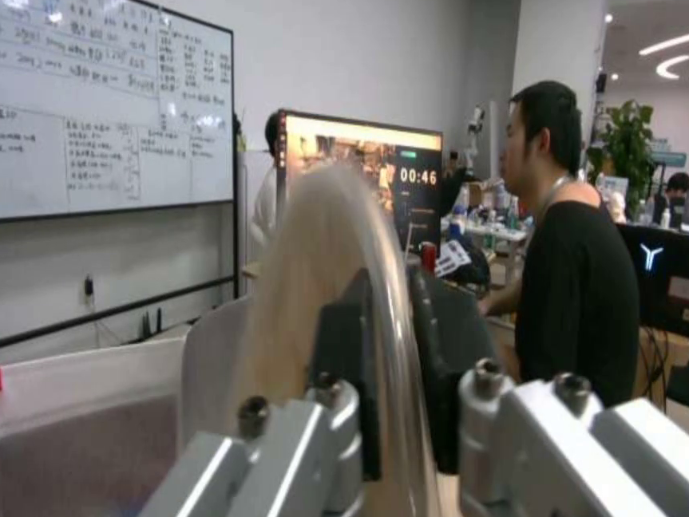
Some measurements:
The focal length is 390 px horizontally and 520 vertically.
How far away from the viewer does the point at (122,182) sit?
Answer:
2.31 m
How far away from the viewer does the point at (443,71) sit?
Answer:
5.54 m
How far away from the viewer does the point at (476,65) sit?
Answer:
5.89 m
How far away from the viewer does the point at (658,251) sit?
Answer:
1.12 m
